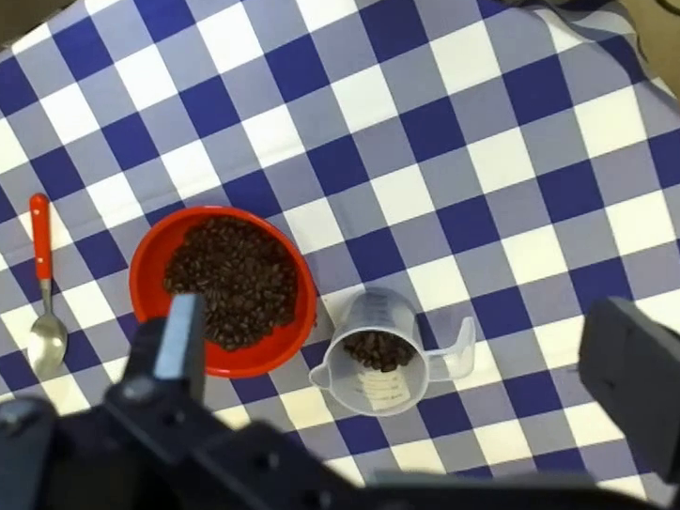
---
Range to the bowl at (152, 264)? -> About 0.588m.
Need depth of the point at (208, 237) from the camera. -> Its depth is about 0.599m.
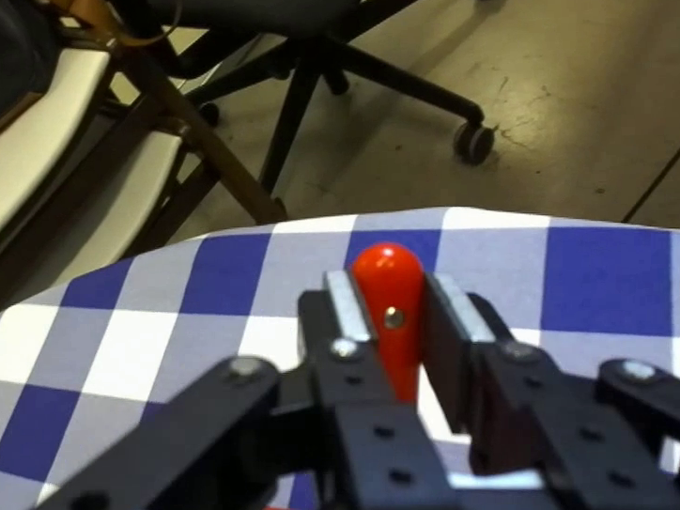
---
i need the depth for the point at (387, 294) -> Estimated at 0.165m.
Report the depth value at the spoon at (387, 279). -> About 0.165m from the camera.
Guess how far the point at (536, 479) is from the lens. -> Somewhere near 0.101m.
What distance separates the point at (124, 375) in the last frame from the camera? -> The depth is 0.315m.
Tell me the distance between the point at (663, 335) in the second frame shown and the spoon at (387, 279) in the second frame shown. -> I get 0.120m.
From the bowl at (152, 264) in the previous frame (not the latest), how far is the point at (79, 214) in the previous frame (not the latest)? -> About 0.096m.
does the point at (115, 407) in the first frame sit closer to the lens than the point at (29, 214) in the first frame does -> Yes.
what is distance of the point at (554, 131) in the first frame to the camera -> It's 0.549m away.
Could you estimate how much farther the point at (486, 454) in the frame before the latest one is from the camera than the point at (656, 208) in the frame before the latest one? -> 0.106m farther.
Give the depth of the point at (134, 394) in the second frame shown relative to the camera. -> Around 0.306m.
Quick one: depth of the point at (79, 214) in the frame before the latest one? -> That's 0.618m.
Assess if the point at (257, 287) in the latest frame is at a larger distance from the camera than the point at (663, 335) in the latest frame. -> Yes.
